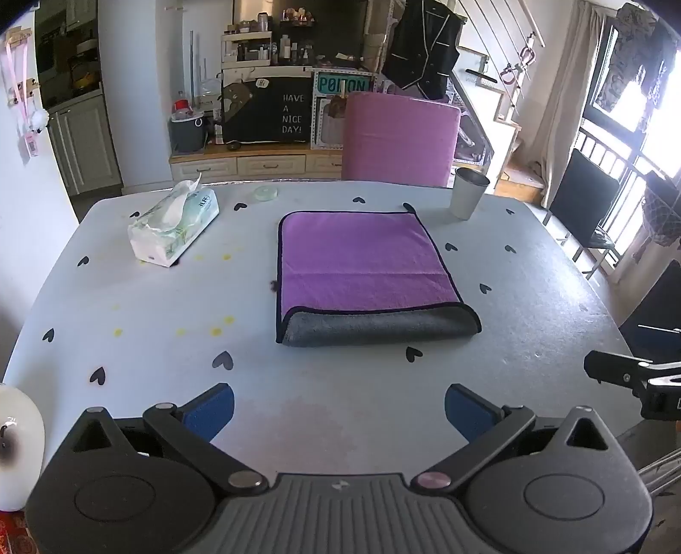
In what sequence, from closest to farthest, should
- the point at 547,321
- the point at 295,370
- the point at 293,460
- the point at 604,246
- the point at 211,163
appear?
the point at 293,460, the point at 295,370, the point at 547,321, the point at 604,246, the point at 211,163

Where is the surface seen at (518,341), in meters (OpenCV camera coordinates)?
(0.288, 0.097, 0.450)

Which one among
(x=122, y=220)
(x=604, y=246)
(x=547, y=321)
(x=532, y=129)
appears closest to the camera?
(x=547, y=321)

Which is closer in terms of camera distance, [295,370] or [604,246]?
[295,370]

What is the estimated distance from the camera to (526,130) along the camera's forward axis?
2497 millimetres

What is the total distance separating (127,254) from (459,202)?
2.265 feet

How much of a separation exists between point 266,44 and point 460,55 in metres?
1.254

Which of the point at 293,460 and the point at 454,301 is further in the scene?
the point at 454,301

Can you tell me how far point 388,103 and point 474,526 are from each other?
2.009 meters

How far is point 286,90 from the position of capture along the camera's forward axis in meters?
1.816

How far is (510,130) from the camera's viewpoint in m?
2.077

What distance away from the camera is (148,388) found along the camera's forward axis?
0.334 metres

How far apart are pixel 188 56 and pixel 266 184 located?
203.8 centimetres

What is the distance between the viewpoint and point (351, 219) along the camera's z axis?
2.042 feet

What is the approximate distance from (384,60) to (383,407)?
204.1 centimetres

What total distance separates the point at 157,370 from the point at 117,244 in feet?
1.061

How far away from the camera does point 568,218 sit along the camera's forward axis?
1556 mm

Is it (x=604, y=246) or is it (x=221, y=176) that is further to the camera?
(x=221, y=176)

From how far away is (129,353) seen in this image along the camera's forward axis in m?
0.364

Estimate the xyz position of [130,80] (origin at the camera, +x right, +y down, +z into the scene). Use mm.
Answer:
(-1336, -1323, 1442)

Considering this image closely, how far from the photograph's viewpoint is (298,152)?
2.077 meters

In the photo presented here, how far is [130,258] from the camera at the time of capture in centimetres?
49.6

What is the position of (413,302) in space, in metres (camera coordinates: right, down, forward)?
(0.112, 0.038, 0.481)
